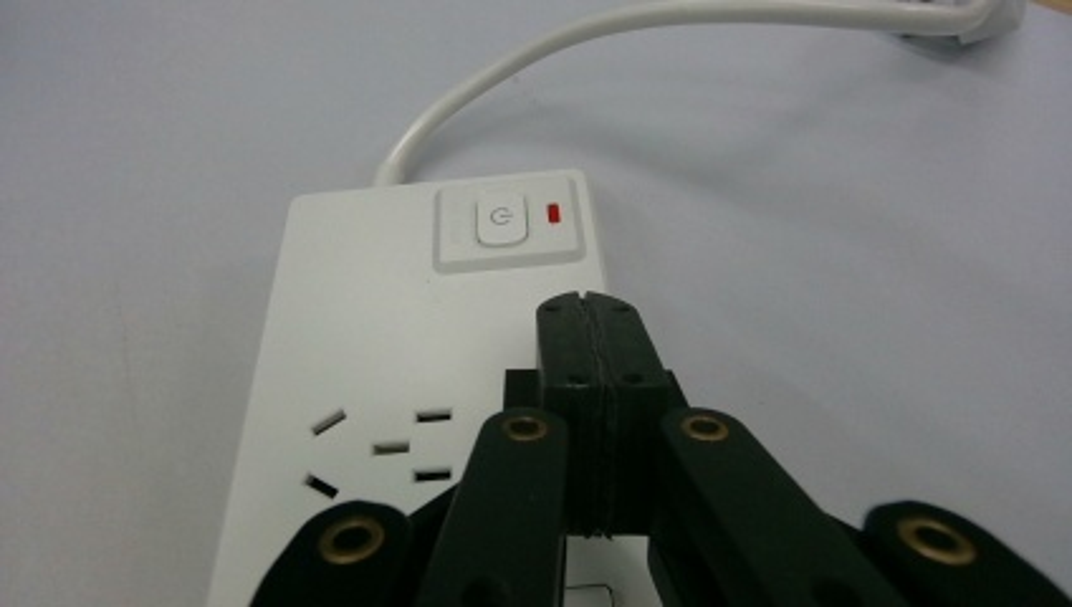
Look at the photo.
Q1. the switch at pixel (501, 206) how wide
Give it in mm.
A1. 13 millimetres.

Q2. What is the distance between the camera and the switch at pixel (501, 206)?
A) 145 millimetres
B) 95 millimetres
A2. A) 145 millimetres

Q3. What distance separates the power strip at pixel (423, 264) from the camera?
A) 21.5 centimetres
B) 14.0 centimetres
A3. B) 14.0 centimetres

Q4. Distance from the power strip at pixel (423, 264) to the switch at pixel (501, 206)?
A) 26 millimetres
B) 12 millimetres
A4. A) 26 millimetres

